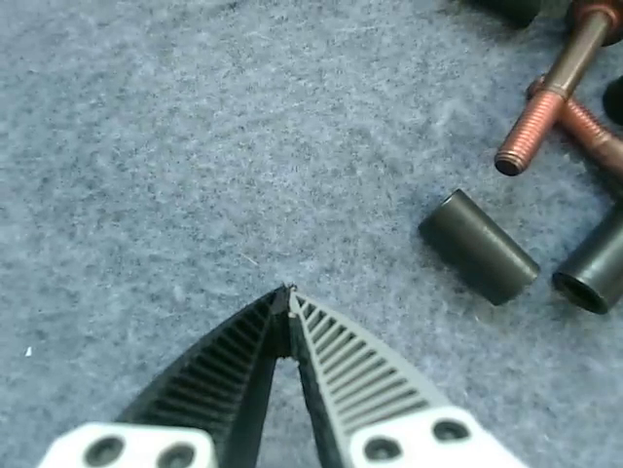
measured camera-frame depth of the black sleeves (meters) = 0.127
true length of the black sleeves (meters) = 0.033
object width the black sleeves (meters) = 0.016
